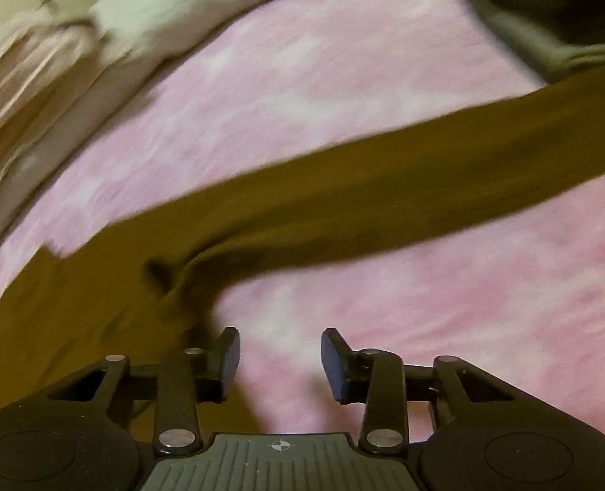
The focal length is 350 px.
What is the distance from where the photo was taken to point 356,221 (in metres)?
0.246

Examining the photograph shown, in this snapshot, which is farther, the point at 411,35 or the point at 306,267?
the point at 411,35

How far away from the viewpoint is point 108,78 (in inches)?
17.35

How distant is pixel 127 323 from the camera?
26.8 cm

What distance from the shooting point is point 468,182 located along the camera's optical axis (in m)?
0.238

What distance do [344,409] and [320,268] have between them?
10.0cm

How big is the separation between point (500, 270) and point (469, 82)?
0.209 meters

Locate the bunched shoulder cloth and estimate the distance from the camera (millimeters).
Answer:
(182,299), 260 millimeters

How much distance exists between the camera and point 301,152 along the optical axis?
317 mm

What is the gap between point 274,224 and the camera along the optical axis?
266mm

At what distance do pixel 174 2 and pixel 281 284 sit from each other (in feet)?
1.717

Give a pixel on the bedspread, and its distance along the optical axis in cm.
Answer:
[470, 302], 20.1 cm

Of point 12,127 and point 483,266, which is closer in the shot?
point 483,266

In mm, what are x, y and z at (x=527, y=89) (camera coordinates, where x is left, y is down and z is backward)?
(-229, -155, -271)

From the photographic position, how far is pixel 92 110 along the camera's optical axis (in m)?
0.451

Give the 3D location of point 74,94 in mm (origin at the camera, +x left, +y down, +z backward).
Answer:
(347, -238, -417)

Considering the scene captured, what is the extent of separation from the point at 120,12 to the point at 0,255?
479mm

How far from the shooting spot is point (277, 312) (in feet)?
0.784
